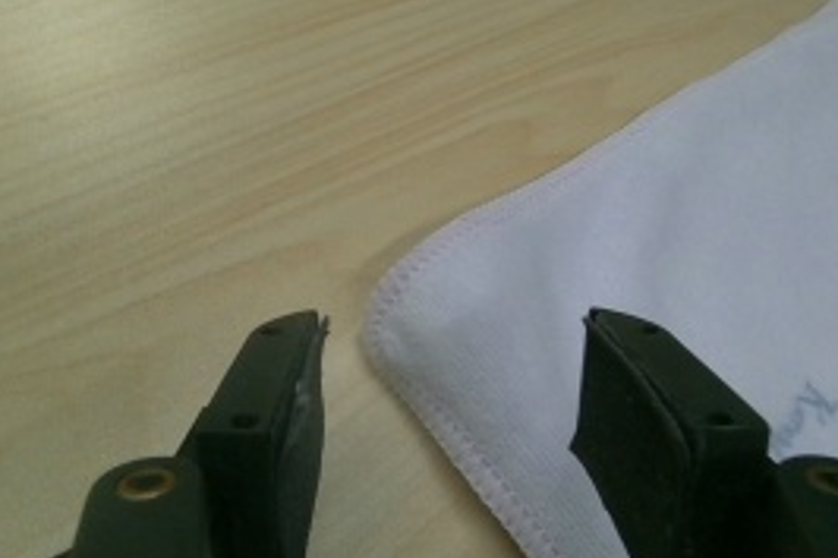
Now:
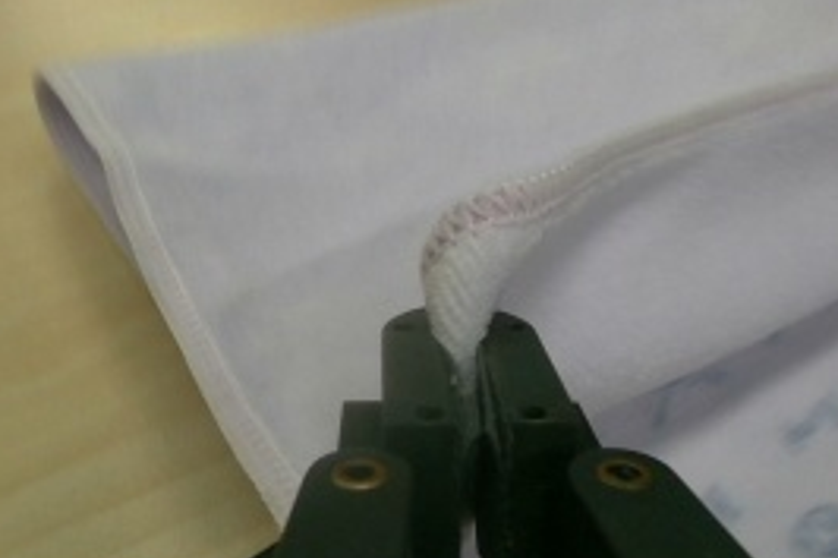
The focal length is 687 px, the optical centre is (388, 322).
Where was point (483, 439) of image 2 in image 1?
on the gripper
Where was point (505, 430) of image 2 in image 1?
on the gripper
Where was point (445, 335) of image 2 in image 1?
moved
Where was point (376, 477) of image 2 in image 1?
on the gripper
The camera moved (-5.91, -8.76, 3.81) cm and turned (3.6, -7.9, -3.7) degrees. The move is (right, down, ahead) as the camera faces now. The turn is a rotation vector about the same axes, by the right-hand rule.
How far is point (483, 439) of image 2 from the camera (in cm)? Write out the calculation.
In image 1: it moves with the camera, so can't triangulate
Depth by eye ≈ 9.0 cm
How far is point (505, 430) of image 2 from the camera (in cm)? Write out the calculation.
In image 1: it moves with the camera, so can't triangulate
Depth by eye ≈ 7.8 cm
